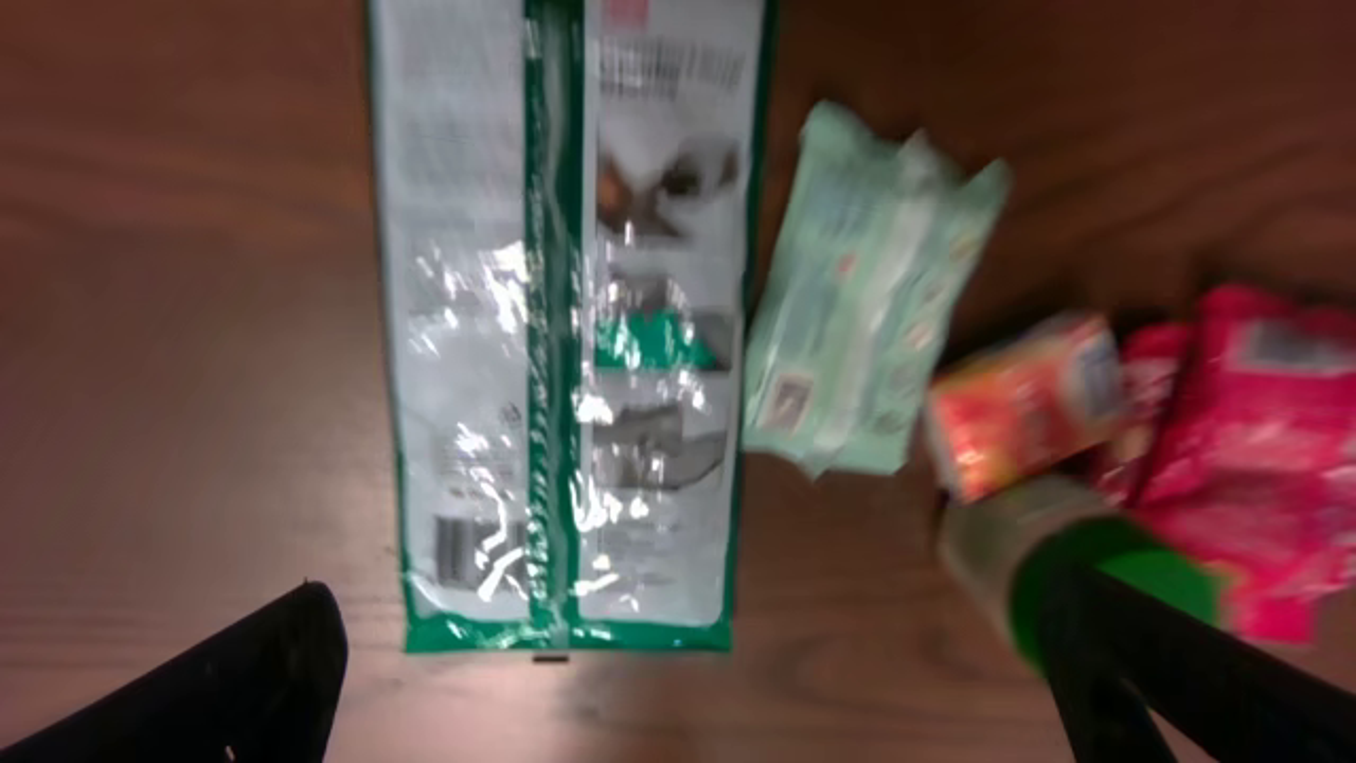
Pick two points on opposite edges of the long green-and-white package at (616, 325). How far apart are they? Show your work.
Actual size ≈ 12.9 cm
Endpoints: (388, 325), (742, 325)
Apparent size = 742 - 388 = 354 px
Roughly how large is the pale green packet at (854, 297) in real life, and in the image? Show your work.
Actual size ≈ 13.1 cm
Endpoints: (794, 461), (914, 137)
Apparent size = sqrt((914 - 794)^2 + (461 - 137)^2) = 346 px
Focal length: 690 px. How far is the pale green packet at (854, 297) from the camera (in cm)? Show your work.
Depth = focal length * actual size / apparent size = 690 * 13.1 / 346 = 26.1 cm
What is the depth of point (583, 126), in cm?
23.0
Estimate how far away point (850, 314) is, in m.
0.261
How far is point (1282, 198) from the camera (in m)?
0.296
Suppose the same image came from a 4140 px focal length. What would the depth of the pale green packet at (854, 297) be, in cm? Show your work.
Depth = focal length * actual size / apparent size = 4140 * 13.1 / 346 = 156.7 cm
